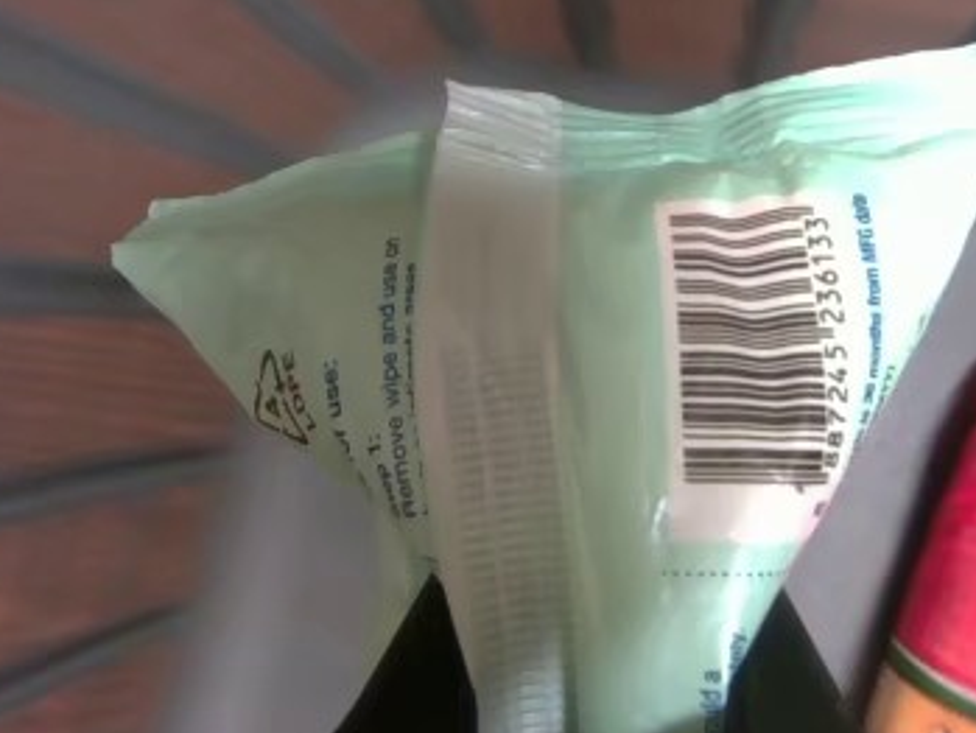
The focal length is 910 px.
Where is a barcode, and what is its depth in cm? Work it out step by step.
Pixel: (756, 334)
Edges: (677, 353), (823, 344)
Size in the image = sqrt((823 - 677)^2 + (353 - 344)^2) = 146 px
Real size ≈ 1.1 cm
Distance = focal length * real size / size in the image = 910 * 1.1 / 146 = 6.9 cm
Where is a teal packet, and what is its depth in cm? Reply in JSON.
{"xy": [569, 311], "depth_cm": 6.6}
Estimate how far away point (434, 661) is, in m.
0.068
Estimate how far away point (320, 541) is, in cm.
21.8
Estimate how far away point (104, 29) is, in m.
0.139
